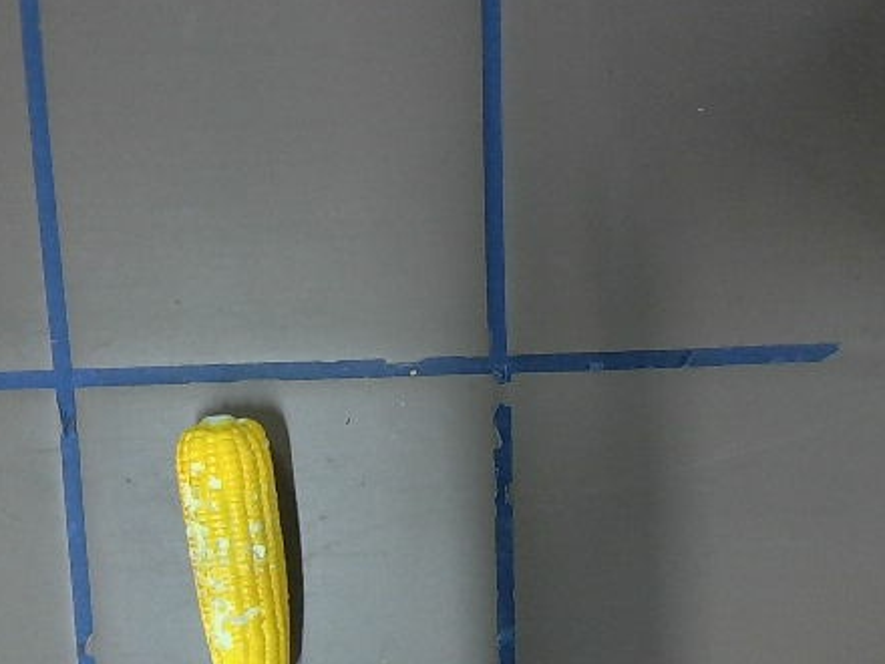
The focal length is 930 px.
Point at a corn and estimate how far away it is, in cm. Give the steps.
Position in the image: (222, 453)
Endpoints: (195, 589), (284, 574)
Apparent size = sqrt((284 - 195)^2 + (589 - 574)^2) = 90 px
Physical size ≈ 4.7 cm
Depth = focal length * physical size / apparent size = 930 * 4.7 / 90 = 48.6 cm
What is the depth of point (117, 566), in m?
0.529
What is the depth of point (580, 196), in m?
0.499
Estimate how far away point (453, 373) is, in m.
0.513
